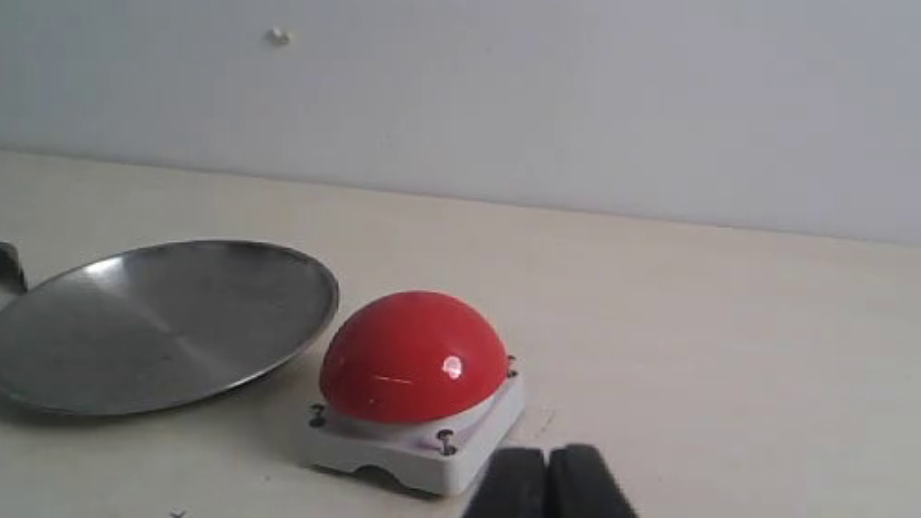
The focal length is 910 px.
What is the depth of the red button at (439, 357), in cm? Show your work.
Real size ≈ 8.4 cm
Opposite edges: (326, 357), (505, 357)
Apparent size = 505 − 326 = 179 px
Distance = focal length × real size / apparent size = 910 × 8.4 / 179 = 42.7 cm
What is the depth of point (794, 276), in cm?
61.8
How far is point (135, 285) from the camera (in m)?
0.60
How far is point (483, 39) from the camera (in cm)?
68.1
